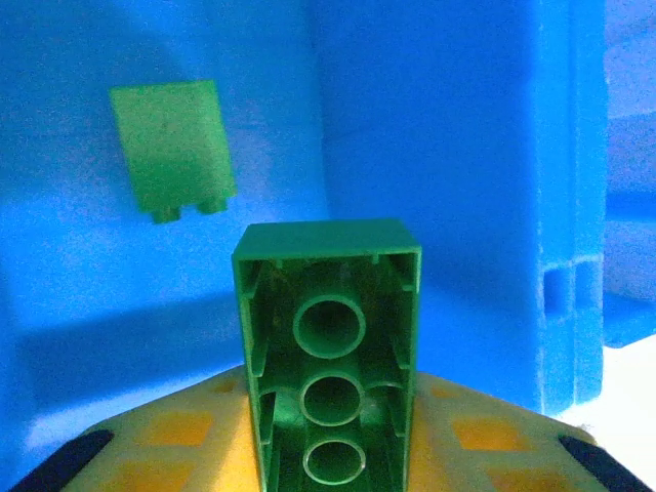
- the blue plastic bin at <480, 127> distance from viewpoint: 10.0cm
